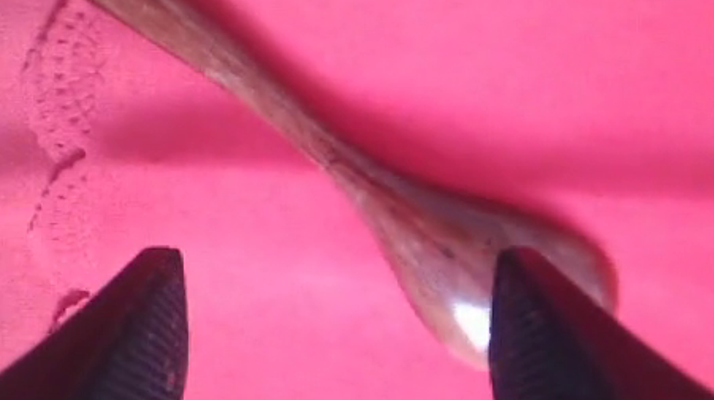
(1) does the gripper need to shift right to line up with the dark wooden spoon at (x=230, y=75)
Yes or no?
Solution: no
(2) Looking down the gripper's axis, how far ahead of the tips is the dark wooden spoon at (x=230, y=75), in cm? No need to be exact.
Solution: 5 cm
